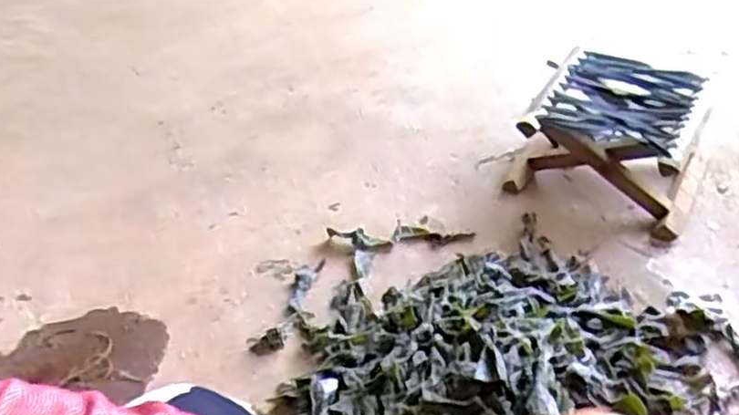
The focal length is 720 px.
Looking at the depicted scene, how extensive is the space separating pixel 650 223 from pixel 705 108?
0.599 ft

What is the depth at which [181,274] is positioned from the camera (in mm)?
981

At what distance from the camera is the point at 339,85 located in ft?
4.179

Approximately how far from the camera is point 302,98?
1.299 meters

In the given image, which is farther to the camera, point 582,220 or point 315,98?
point 315,98

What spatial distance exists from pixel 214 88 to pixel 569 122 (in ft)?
2.221

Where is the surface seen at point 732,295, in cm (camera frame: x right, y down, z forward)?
(46.8, 11.3, 92.0)

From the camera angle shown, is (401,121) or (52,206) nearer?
(52,206)

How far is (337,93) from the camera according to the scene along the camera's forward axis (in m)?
1.275

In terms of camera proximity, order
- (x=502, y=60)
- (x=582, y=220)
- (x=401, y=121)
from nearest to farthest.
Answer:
(x=582, y=220) < (x=401, y=121) < (x=502, y=60)

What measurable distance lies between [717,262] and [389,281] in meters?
0.446

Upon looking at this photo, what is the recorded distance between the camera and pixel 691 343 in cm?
84.2

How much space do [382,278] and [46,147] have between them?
61.6cm

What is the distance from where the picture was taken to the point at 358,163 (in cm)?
116.9

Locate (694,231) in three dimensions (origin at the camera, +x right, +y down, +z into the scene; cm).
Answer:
(45.8, 3.3, 100.4)

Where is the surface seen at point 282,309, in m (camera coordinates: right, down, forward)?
(-0.110, 0.129, 0.907)

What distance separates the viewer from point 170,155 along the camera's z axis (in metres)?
1.190

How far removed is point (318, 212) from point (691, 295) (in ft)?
1.724

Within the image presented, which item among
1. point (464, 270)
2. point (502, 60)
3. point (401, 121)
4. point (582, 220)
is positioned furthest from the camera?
point (502, 60)

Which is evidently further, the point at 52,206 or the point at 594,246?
the point at 52,206

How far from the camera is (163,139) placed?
1.245 meters

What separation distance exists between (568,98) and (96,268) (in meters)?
0.720

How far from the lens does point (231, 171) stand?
1159 millimetres
